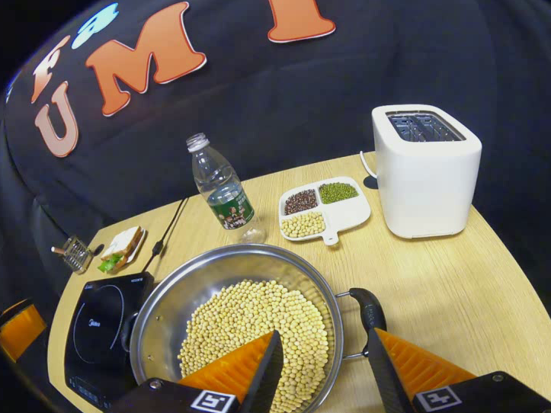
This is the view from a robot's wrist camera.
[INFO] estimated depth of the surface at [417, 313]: 20.6 centimeters
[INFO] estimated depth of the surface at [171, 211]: 62.8 centimeters
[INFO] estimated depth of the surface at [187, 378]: 8.2 centimeters
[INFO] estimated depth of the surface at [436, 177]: 22.4 centimeters
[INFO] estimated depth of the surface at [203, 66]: 49.7 centimeters
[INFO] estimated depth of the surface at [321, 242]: 35.5 centimeters
